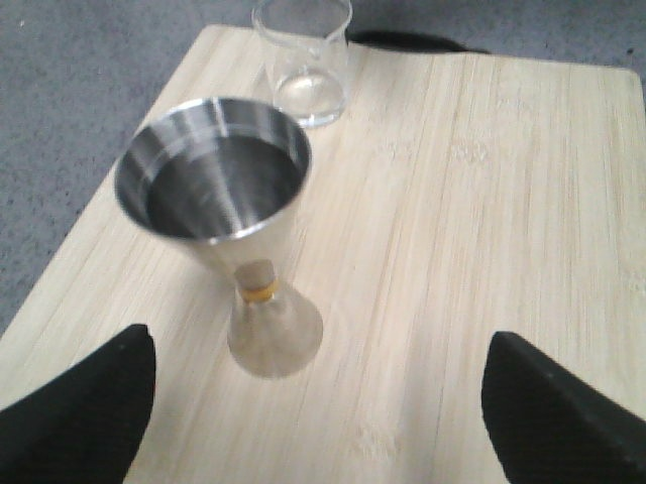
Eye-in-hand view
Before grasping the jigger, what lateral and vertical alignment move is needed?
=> Left by 3.0 cm and up by 3.5 cm.
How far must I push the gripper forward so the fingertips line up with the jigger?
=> 3.8 cm.
